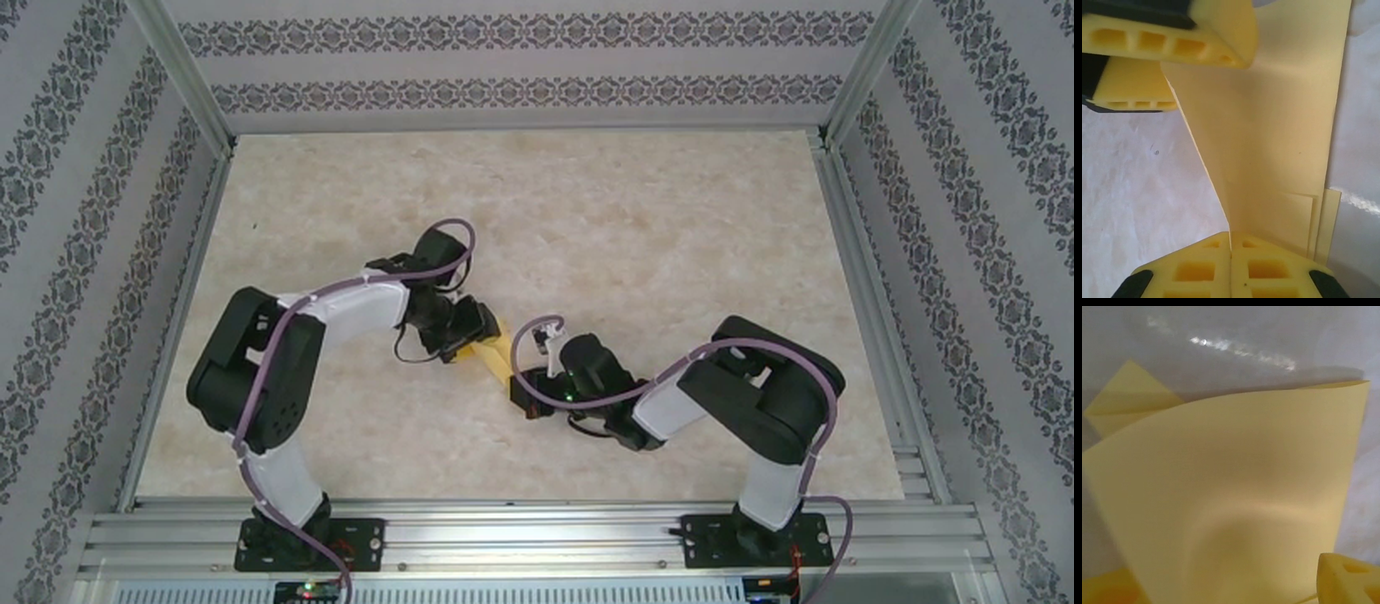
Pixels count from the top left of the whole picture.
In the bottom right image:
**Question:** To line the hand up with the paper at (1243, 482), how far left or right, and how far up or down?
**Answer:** left: 0.4cm; up: 2.5cm

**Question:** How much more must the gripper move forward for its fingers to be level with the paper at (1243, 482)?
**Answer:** 0.8cm

